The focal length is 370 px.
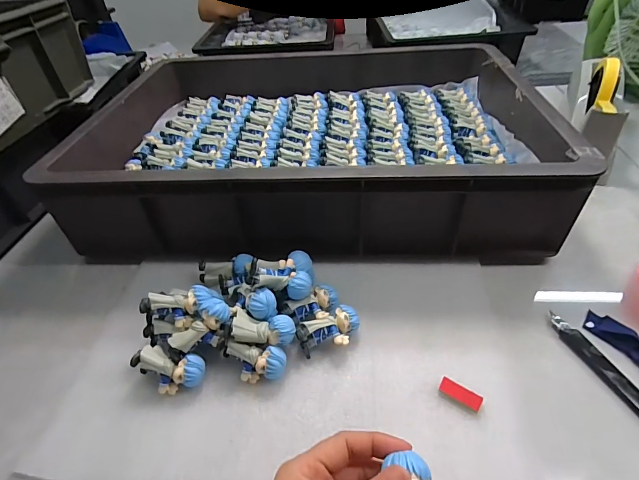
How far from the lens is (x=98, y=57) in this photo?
0.791 metres

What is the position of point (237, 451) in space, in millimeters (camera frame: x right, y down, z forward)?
(-66, 171, 296)

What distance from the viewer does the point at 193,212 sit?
414 millimetres

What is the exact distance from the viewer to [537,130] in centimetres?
43.5

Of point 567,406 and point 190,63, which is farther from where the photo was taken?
point 190,63

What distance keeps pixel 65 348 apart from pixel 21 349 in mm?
50

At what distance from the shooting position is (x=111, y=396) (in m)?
0.334

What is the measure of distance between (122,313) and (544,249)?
47.3cm

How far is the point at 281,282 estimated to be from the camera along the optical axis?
13.98 inches

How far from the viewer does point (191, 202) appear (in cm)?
40.6

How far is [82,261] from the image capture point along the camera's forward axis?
0.472 meters

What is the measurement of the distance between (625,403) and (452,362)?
0.445ft

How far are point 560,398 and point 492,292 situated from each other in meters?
0.116

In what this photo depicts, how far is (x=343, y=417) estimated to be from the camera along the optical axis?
307 millimetres

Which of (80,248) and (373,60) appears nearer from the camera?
(80,248)

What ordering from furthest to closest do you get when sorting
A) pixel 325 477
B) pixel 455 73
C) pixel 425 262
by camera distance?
pixel 455 73 → pixel 425 262 → pixel 325 477

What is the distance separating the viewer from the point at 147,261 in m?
0.459

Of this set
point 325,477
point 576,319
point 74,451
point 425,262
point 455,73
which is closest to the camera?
point 325,477

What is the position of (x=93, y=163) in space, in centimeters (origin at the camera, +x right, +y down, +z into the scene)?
(-30.4, -10.3, 49.5)

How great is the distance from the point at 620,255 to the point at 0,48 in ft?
2.456

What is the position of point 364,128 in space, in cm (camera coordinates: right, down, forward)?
(6.9, -17.2, 56.4)

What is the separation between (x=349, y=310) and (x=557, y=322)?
20.4 cm

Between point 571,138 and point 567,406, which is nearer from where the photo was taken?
point 567,406
